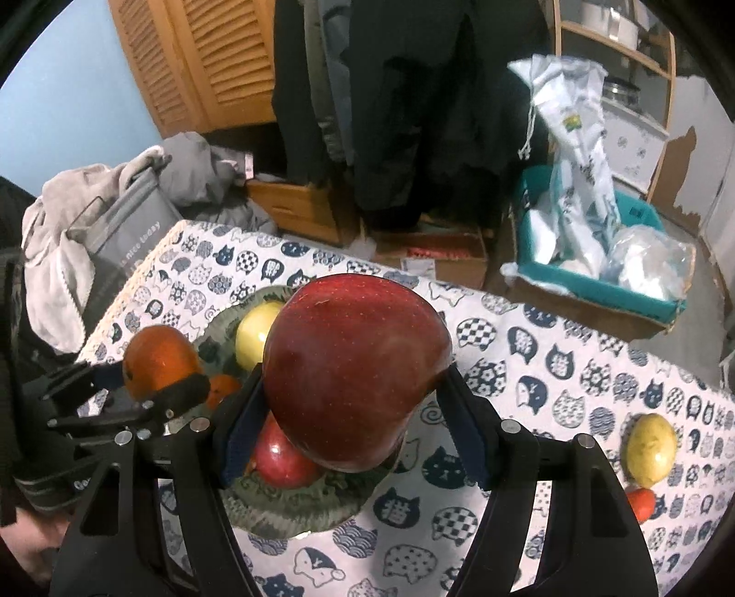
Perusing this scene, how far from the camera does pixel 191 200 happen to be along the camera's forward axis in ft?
2.119

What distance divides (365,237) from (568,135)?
2.231 feet

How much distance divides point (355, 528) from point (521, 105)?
0.549m

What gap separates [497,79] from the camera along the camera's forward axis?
0.934 feet

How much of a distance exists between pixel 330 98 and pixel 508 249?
39.2cm

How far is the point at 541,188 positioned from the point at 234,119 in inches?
29.75

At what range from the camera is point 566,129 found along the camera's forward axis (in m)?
0.243

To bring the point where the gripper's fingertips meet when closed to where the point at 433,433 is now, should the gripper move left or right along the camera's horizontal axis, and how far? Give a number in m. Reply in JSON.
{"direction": "right", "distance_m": 0.064}

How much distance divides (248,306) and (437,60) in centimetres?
40.3

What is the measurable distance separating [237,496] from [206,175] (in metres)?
0.732

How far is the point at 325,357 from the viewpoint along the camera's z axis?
0.260ft

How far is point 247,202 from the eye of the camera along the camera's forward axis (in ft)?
2.781

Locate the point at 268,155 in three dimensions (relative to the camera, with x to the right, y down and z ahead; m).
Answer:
(-0.294, -0.479, 0.841)

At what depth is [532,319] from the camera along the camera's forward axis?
0.803 feet

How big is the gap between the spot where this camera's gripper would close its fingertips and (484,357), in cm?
15.9

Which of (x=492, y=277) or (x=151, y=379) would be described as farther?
(x=492, y=277)

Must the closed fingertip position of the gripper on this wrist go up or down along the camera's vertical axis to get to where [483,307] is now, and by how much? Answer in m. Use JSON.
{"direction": "up", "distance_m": 0.026}

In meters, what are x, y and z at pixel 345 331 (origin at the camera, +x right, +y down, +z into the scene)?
(-0.003, 0.010, 0.081)

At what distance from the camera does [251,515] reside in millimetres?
200

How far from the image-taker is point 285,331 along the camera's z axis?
90 millimetres

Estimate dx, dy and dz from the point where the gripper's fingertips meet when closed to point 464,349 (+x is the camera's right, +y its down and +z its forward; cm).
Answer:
(10.2, 1.3, 12.4)

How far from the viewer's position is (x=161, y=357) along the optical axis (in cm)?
13.6

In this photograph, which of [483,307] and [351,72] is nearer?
[483,307]

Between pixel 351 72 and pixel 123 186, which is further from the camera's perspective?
pixel 123 186

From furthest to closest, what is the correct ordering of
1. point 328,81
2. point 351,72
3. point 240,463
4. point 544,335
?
point 328,81
point 351,72
point 544,335
point 240,463

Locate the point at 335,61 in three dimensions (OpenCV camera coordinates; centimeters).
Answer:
(-3.1, -36.4, 32.6)

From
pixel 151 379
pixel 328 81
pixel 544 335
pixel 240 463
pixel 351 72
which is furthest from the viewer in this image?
pixel 328 81
